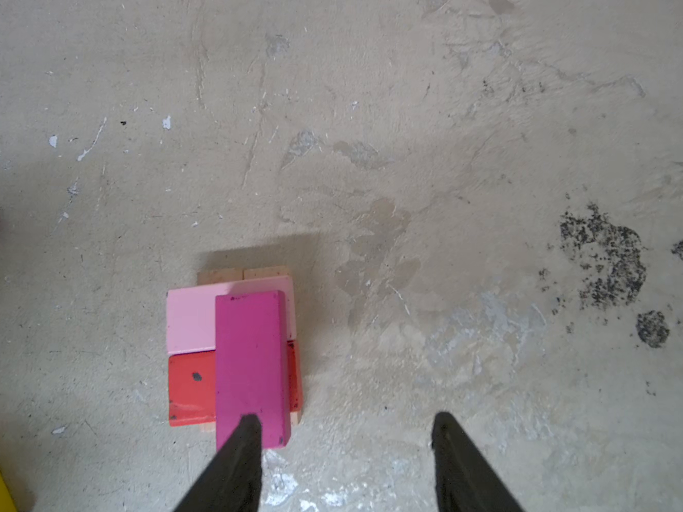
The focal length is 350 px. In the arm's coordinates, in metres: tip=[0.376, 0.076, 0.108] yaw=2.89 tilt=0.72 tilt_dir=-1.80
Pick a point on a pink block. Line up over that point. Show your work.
Pink block: at (251, 336)
Going straight down, the gripper lands at: (345, 385)
Offset right in the picture ≈ -0.040 m
Offset up in the picture ≈ 0.024 m
Picture right, in the arm's axes = (cos(yaw), sin(yaw)) = (cos(2.89), sin(2.89)) = (-0.969, 0.249)
Picture up, in the arm's axes = (-sin(yaw), cos(yaw)) = (-0.249, -0.969)
Move = offset right × picture right + offset up × picture up = -0.040 × (-0.969, 0.249) + 0.024 × (-0.249, -0.969) = (0.033, -0.033) m
Goal = tip + move = (0.376, 0.076) + (0.033, -0.033) = (0.409, 0.043) m
Distance to move = √(0.033² + (-0.033)²) = 0.047 m
Lined up to begin with (within 0.02 m)? 0.047 ≥ 0.02, so no
